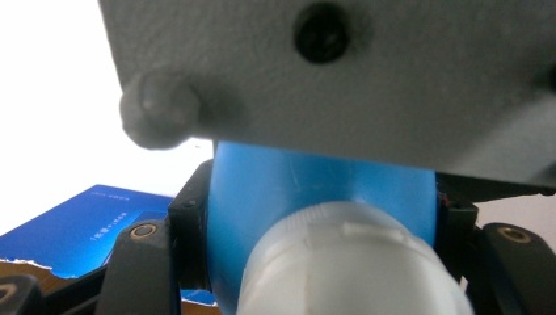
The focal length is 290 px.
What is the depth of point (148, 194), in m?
0.371
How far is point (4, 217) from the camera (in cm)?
39.4
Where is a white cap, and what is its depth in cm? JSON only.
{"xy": [348, 269], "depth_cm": 4.7}
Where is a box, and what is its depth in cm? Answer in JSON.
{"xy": [84, 230], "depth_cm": 27.9}
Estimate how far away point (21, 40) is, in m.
0.326
